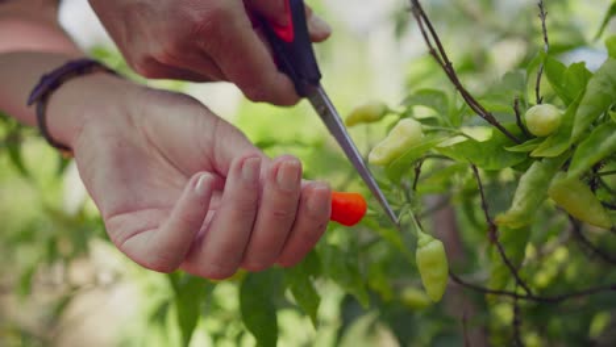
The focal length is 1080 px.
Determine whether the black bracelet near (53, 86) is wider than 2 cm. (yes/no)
yes
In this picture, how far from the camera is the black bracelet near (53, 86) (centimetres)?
69.1 cm
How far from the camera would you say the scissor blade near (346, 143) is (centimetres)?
57.5 cm
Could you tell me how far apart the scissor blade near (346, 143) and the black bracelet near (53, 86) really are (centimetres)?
22.1 cm
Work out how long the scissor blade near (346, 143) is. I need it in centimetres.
9.0 cm
